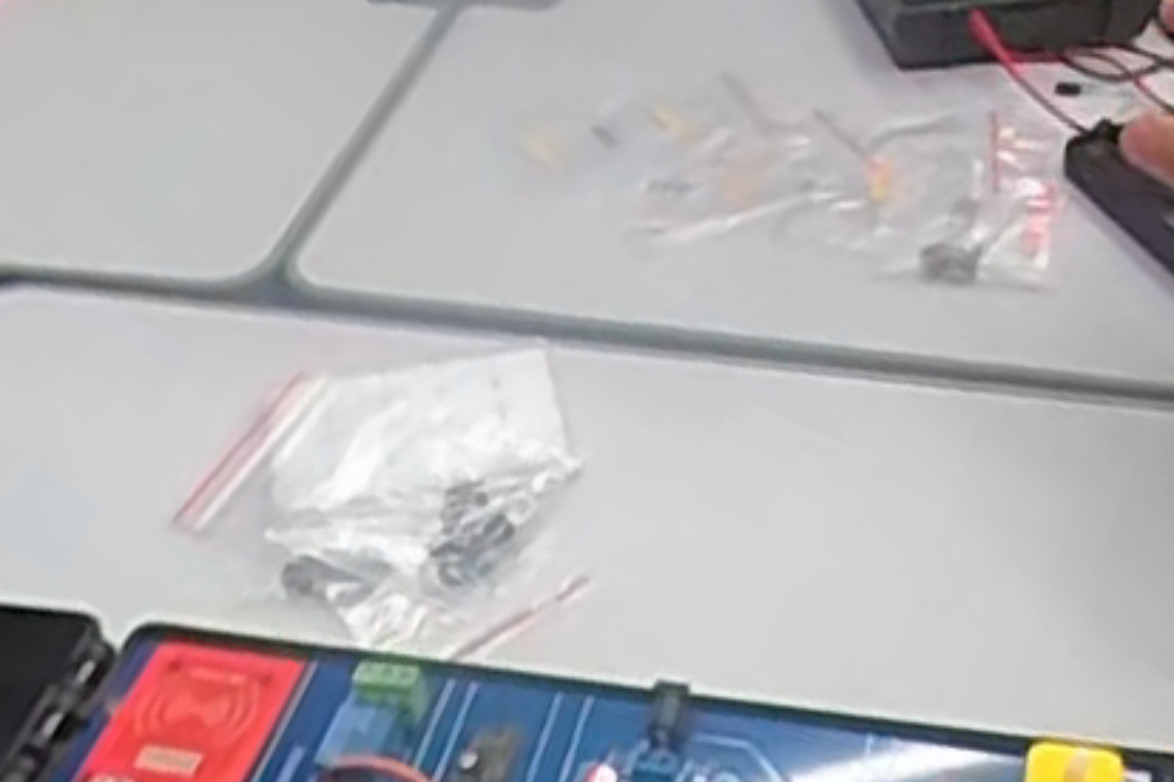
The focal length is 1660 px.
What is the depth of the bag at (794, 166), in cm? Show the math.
Endpoints: (523, 141), (1061, 205)
Actual size ≈ 22.1 cm
Apparent size = √((1061 − 523)² + (205 − 141)²) = 542 px
Depth = focal length × actual size ÷ apparent size = 1660 × 22.1 ÷ 542 = 67.7 cm
